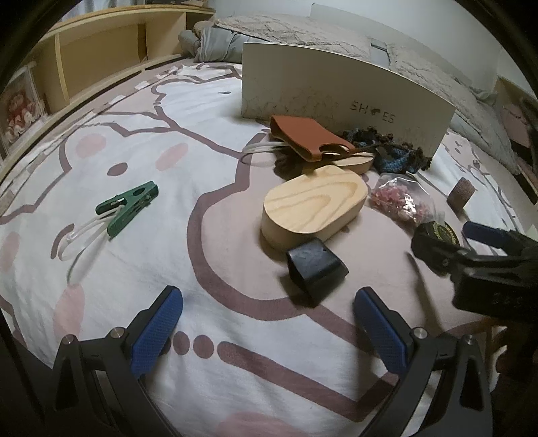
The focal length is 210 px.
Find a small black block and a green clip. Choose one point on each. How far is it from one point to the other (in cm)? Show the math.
Small black block: at (316, 271), depth ~ 9.8 cm
Green clip: at (129, 207), depth ~ 11.7 cm
Difference across the image ~ 12.2 cm
Depth difference = 11.7 - 9.8 = 1.9 cm
Total distance = sqrt(difference across the image**2 + depth difference**2) = sqrt(12.2**2 + 1.9**2) = 12.3 cm
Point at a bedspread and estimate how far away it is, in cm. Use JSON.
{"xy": [202, 370], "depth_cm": 7.8}
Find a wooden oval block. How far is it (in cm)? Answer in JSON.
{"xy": [313, 210], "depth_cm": 12.0}
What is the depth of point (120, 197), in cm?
12.0
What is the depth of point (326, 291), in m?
0.106
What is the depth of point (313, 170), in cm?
14.8
